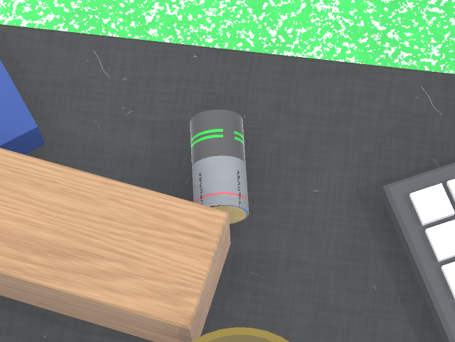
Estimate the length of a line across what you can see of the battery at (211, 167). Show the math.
Real span: about 2.5 cm
Opposite edges: (192, 169), (245, 165)
Span in pixels = sqrt((245 - 192)^2 + (169 - 165)^2) = 53 px
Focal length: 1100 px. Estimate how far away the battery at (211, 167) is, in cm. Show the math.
Depth = focal length * real span / span in pixels = 1100 * 2.5 / 53 = 51.9 cm
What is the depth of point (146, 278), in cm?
47.7
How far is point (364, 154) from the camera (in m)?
0.546
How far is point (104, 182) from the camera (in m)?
0.496
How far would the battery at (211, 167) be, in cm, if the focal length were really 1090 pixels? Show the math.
Depth = focal length * real span / span in pixels = 1090 * 2.5 / 53 = 51.4 cm
